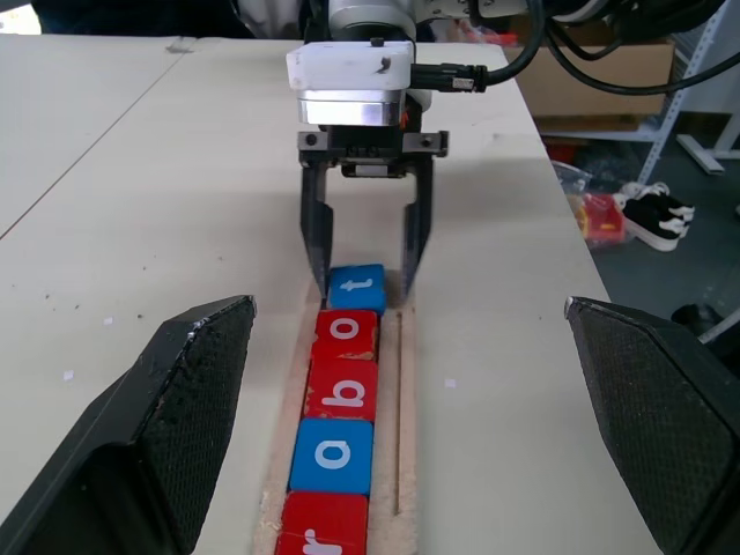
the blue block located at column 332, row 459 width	3.1 cm
